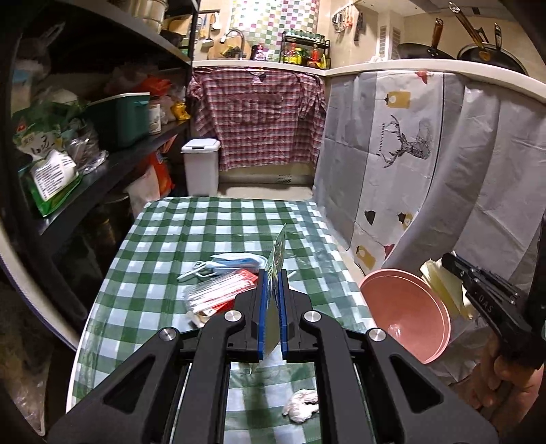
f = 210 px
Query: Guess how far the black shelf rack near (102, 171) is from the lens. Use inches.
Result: 12.7 in
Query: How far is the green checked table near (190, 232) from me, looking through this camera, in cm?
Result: 43.6 cm
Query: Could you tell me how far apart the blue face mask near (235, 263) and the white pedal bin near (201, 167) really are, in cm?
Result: 83.6 cm
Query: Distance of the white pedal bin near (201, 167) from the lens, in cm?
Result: 103.0 cm
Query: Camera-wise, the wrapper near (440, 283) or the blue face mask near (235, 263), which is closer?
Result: the wrapper
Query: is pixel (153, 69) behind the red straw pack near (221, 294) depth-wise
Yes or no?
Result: yes
